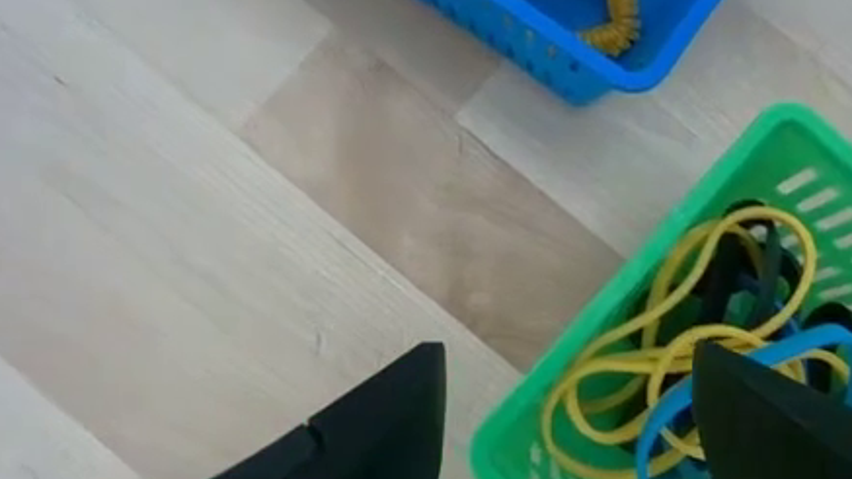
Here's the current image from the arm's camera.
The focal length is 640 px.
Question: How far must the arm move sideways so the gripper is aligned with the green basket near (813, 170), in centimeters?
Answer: That's 6.2 centimeters to the right.

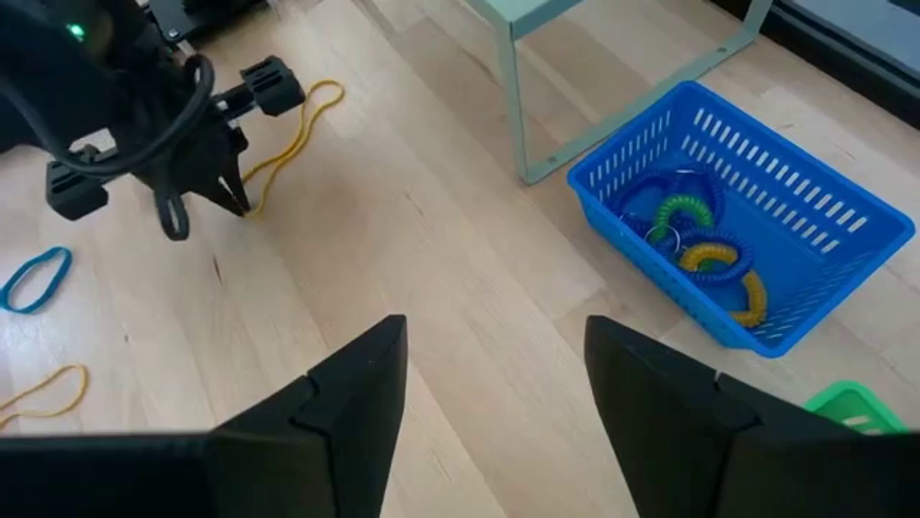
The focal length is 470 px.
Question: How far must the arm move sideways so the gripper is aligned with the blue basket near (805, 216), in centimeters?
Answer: That's 20.8 centimeters to the right.

